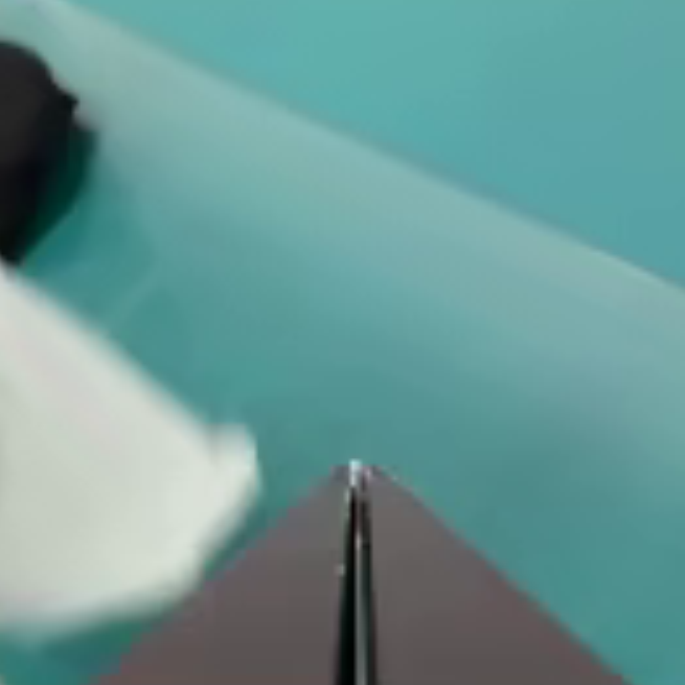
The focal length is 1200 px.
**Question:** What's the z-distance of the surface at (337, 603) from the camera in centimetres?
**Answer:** 12.3

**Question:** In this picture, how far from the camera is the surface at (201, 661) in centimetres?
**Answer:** 10.9

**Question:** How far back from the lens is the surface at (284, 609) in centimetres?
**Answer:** 12.1

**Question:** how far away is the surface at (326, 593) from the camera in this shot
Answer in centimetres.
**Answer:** 12.5

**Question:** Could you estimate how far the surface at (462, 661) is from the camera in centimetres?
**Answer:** 11.2

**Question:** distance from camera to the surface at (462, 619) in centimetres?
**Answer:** 12.0

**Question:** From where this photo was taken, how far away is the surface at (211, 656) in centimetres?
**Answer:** 11.0

